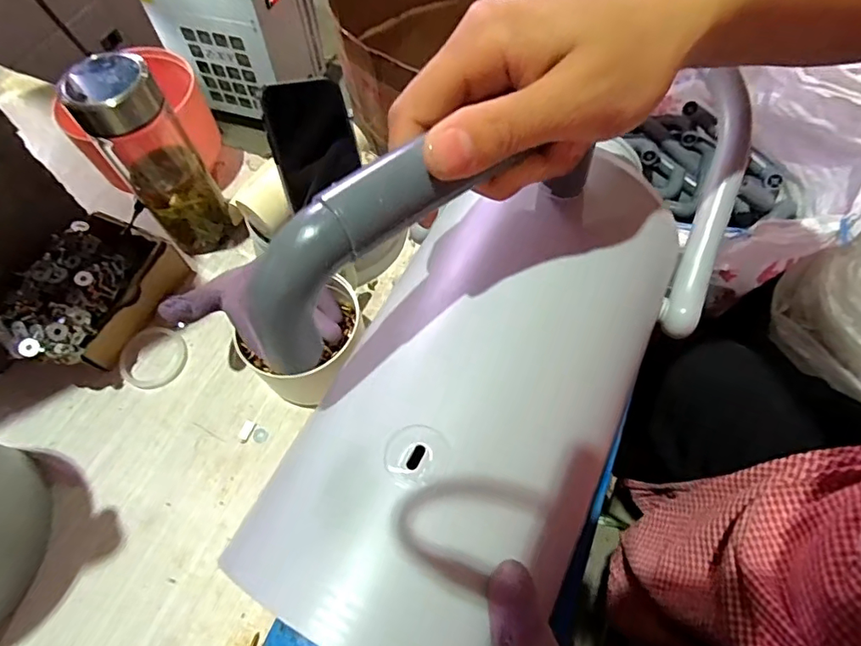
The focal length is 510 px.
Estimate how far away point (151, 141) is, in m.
0.466
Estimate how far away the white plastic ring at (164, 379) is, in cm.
50.0
